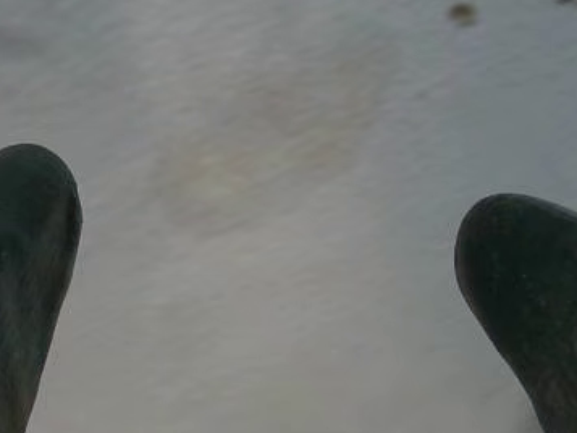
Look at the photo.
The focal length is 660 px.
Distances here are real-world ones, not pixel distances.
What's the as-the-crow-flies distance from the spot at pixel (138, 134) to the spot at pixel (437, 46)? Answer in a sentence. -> The spot at pixel (138, 134) and the spot at pixel (437, 46) sit about 88 mm from each other.
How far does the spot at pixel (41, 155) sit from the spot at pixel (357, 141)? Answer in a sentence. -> The real-world distance between the spot at pixel (357, 141) and the spot at pixel (41, 155) is approximately 120 mm.
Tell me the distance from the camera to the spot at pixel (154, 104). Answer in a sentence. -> In camera coordinates, the spot at pixel (154, 104) has a depth of 173 mm.
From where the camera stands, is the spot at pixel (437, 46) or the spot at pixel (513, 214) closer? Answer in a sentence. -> Looking at the spot at pixel (437, 46) and the spot at pixel (513, 214), what sits nearer the lens is the spot at pixel (513, 214).
